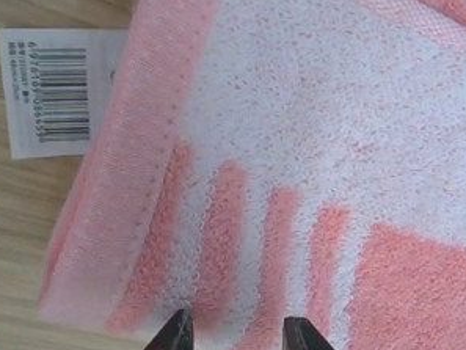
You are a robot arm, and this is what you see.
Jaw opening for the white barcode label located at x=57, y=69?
Approx. 1.0 inches.
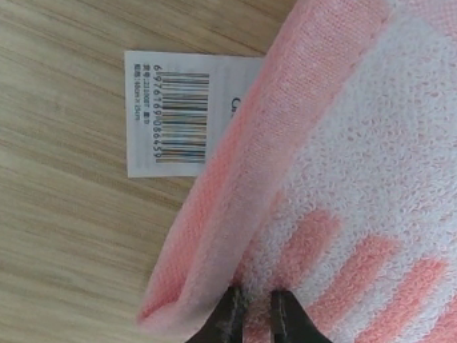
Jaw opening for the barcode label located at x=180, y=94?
Approx. 0.5 inches.
